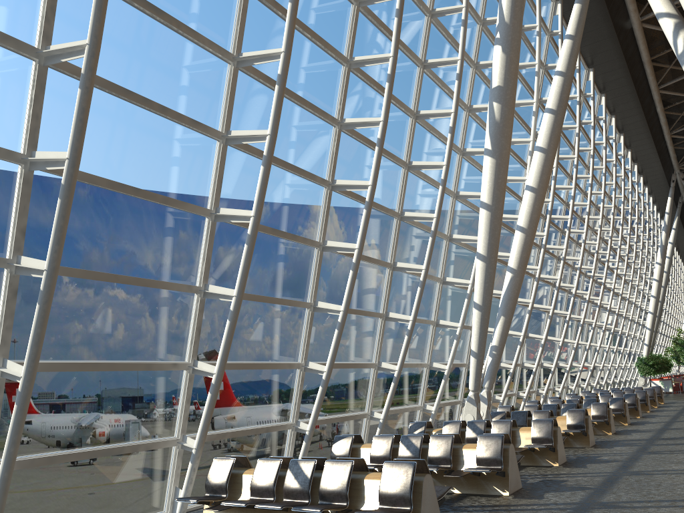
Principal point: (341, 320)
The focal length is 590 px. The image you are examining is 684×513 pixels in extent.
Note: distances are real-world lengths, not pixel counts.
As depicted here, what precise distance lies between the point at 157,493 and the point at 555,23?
19.8m

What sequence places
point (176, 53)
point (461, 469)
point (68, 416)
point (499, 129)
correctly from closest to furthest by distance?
point (68, 416)
point (176, 53)
point (461, 469)
point (499, 129)

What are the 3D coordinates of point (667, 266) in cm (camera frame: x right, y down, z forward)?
(2389, -393, 4321)

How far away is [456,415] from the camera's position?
17586 mm

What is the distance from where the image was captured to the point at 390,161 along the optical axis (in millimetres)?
12473

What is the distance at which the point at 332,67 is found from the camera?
10438 mm

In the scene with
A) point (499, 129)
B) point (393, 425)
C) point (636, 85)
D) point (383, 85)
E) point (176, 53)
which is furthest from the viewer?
point (636, 85)

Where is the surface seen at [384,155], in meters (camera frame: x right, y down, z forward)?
(0.88, -3.42, 12.24)

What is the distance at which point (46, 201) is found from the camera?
6.56 meters

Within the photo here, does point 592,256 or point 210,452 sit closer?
point 210,452

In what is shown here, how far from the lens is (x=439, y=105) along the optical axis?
14.0 metres

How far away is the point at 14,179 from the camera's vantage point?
625 cm

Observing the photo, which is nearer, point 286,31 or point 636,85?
point 286,31

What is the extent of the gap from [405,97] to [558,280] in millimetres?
11519

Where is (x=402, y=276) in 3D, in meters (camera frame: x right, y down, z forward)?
(1.40, -1.02, 13.62)

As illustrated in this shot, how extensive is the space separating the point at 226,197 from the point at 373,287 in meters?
4.65

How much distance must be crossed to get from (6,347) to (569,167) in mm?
22854

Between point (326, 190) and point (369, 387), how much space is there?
4.59 meters

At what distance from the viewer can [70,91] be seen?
661 cm

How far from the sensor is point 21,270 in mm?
6239

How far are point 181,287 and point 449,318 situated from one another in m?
9.50

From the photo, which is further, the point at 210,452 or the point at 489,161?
the point at 489,161

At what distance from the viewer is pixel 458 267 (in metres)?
16.2
